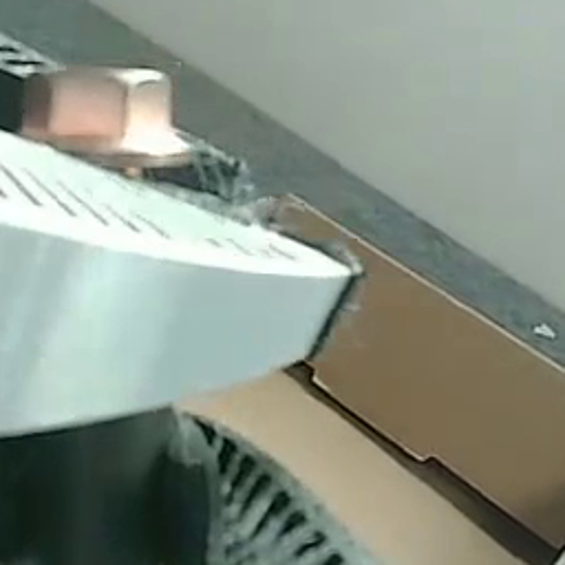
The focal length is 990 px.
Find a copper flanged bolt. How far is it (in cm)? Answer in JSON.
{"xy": [107, 115], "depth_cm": 10.4}
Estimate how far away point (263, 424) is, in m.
0.34
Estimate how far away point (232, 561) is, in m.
0.10
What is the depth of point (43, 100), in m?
0.10
